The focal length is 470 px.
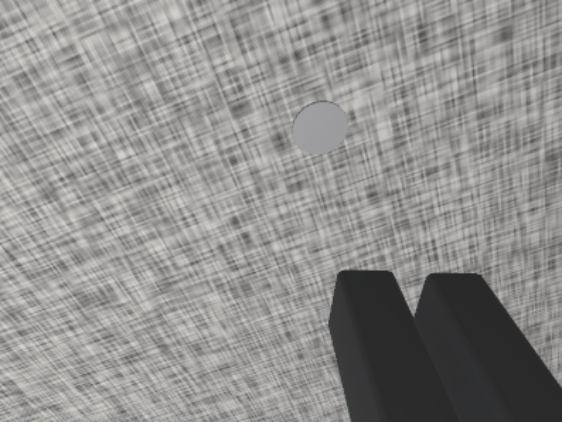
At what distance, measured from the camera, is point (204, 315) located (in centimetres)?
26.9

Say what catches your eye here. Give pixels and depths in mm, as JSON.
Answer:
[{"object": "coin", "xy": [320, 128], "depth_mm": 213}]

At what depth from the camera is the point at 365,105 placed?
0.697ft

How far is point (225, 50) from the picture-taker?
0.616 ft

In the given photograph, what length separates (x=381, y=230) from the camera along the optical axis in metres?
0.254

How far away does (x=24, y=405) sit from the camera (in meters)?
0.289

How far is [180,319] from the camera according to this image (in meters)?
0.267
